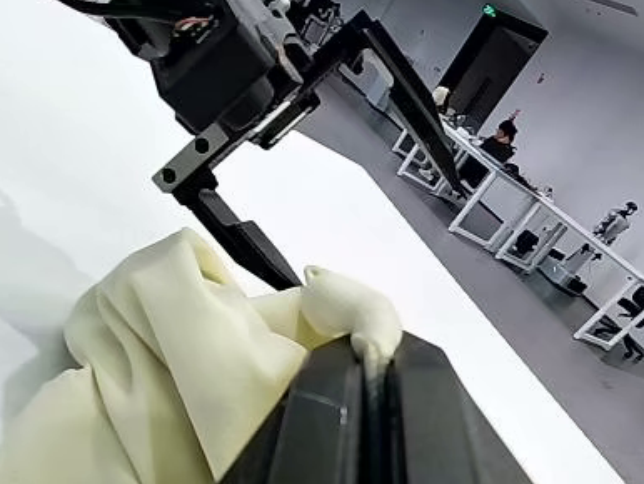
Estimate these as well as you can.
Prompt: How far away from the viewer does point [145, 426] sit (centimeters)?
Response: 16.9 centimeters

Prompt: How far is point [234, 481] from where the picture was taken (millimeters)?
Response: 61 millimeters

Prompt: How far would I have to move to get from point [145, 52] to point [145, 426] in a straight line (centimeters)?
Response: 17.0 centimeters

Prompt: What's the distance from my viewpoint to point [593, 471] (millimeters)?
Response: 388 millimeters

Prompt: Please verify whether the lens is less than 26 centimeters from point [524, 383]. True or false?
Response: false

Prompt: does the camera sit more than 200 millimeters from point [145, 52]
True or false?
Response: true

